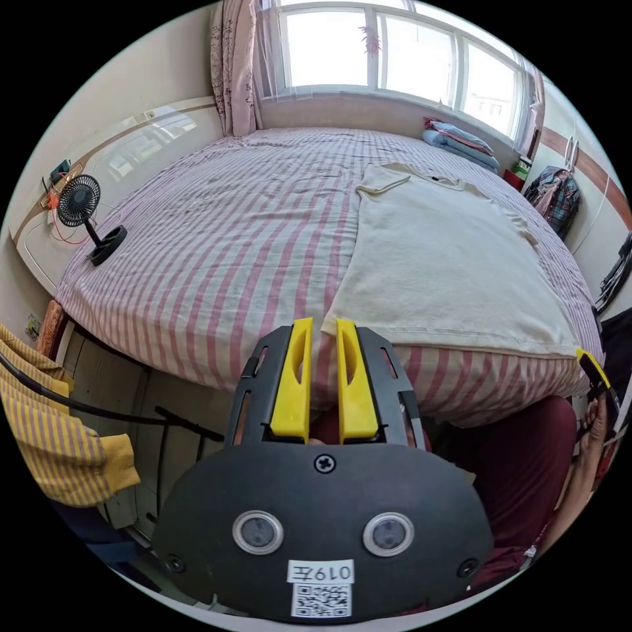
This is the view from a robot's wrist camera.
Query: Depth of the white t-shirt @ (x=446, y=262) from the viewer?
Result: Depth: 32.9 cm.
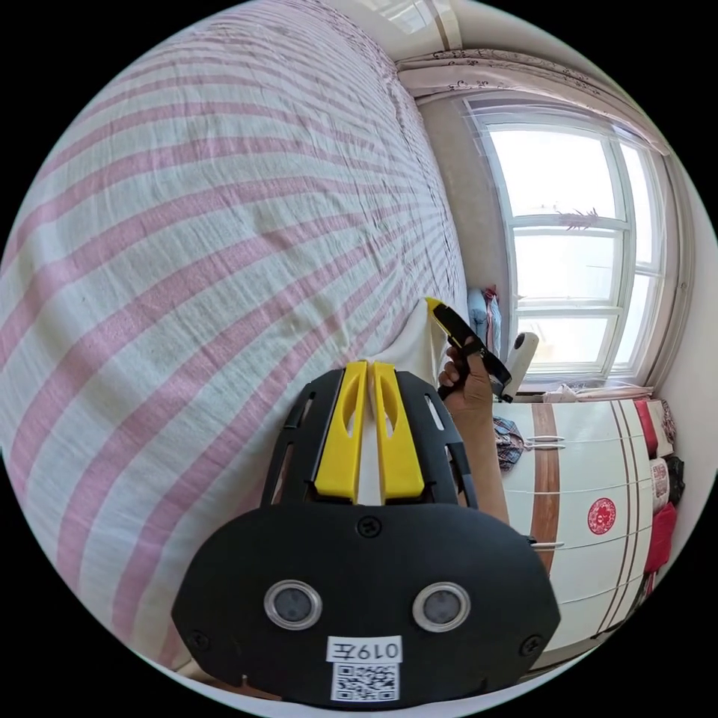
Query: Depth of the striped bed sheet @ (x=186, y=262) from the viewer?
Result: Depth: 9.3 cm.
